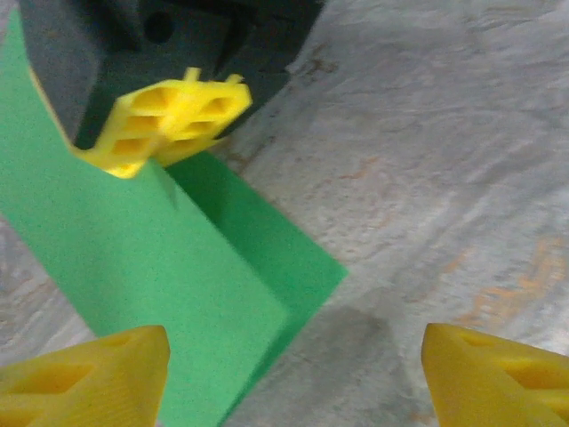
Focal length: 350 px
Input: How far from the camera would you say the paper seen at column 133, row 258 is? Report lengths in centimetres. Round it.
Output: 13 centimetres
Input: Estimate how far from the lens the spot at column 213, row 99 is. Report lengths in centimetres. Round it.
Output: 10 centimetres
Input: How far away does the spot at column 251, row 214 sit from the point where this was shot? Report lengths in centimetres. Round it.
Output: 14 centimetres
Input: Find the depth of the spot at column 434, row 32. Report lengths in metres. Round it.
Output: 0.13 metres
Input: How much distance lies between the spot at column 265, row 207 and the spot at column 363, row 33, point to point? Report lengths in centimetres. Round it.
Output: 8 centimetres
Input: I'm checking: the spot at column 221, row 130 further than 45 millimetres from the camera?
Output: yep
